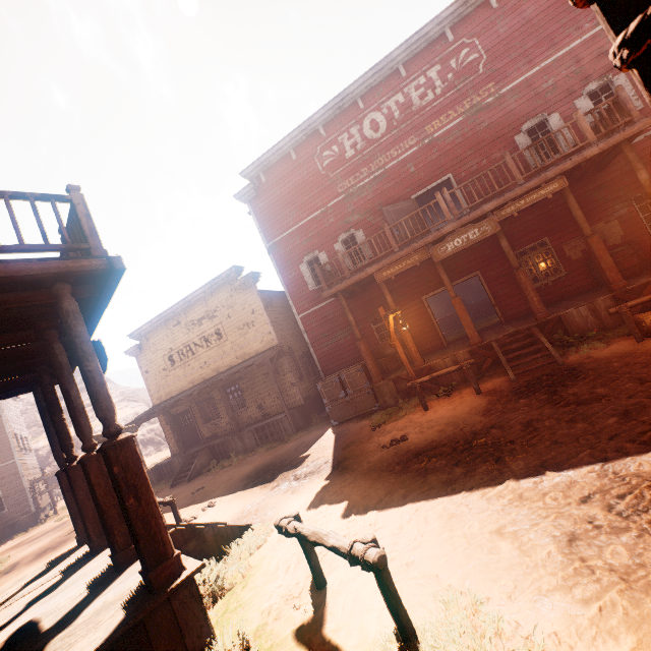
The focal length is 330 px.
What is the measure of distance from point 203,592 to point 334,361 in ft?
36.9

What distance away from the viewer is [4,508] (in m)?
23.3

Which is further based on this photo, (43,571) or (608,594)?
(43,571)

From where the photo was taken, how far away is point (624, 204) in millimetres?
11125

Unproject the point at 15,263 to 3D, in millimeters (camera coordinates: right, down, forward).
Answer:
(-3332, -662, 3502)

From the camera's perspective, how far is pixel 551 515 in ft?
11.5

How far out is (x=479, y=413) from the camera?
741cm

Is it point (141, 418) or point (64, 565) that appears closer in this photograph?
point (64, 565)

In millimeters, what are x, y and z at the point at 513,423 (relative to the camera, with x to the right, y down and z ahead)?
(3547, 1855, 6152)

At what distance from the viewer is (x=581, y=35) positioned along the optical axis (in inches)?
443

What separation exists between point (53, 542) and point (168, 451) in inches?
1132

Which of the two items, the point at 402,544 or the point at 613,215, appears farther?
the point at 613,215

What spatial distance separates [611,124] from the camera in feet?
28.6

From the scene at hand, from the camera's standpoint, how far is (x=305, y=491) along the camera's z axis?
734cm

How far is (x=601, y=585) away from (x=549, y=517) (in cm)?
95

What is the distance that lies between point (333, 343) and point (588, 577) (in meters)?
13.1

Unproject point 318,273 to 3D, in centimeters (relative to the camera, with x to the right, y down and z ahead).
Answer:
(-25, -196, 1219)

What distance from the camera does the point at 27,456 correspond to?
27609mm

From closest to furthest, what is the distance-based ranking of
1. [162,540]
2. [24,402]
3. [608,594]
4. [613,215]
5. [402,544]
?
[608,594]
[162,540]
[402,544]
[613,215]
[24,402]

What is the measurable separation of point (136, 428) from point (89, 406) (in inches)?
2328

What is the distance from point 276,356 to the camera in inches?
615

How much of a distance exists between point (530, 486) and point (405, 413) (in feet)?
20.0

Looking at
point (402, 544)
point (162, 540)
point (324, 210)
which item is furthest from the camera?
point (324, 210)
